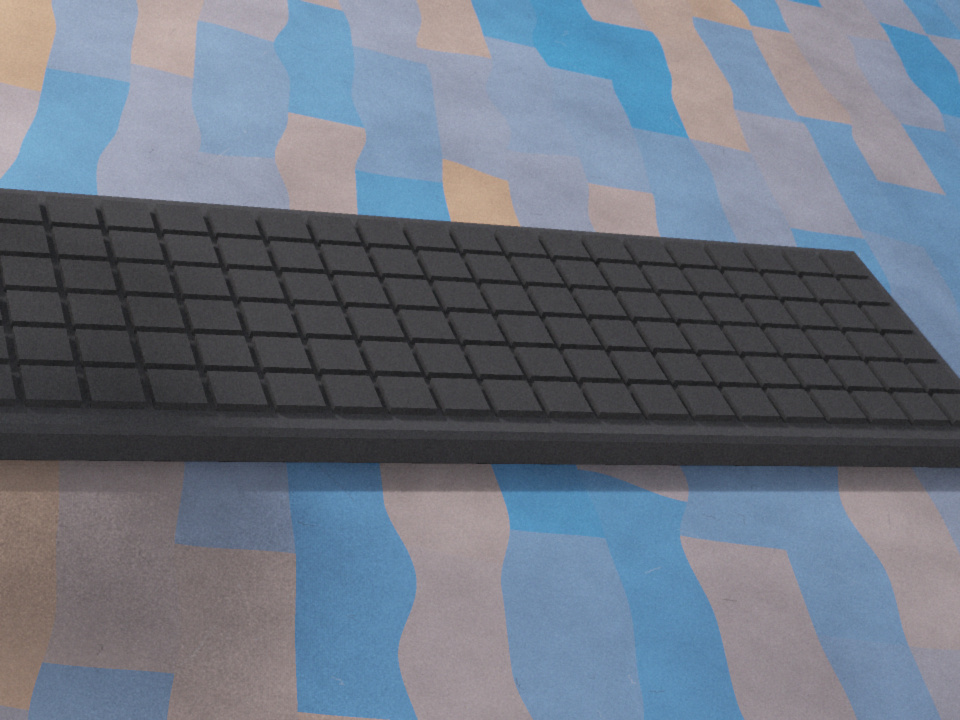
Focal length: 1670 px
Q1. Calculate the distance from pixel (563, 212) to the keyboard at (445, 344).
A1. 6.1 in.

Q2. Please report the distance between the lens and pixel (363, 346).
A2. 22.0 in.

Q3. the depth at the keyboard at (445, 344)?
A3. 22.5 in.

Q4. Say the depth of pixel (266, 237).
A4. 23.5 in.

Q5. Is pixel (563, 212) out past 20 in from the camera?
A5. Yes.

Q6. Let me know the depth of pixel (243, 312).
A6. 21.8 in.

Q7. How far is pixel (440, 257) from where the picture was taken?
A7. 24.3 in.

